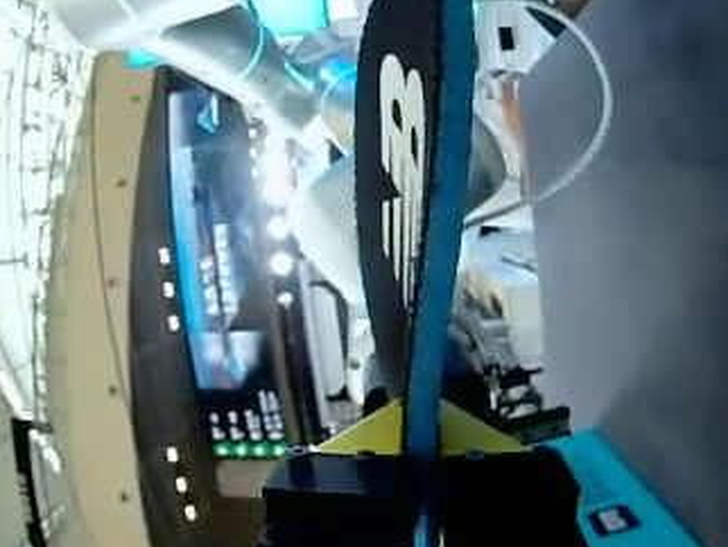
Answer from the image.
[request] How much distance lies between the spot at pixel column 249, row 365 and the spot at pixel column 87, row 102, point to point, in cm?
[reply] 427.1 centimeters or so.
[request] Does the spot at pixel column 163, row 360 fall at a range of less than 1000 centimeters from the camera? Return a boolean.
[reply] True
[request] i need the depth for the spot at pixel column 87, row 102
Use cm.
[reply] Roughly 528.3 centimeters.
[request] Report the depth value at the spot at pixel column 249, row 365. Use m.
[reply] It's 6.733 meters away.
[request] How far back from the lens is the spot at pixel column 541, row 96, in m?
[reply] Around 0.780 meters.
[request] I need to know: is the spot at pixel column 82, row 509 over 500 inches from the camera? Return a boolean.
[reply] False
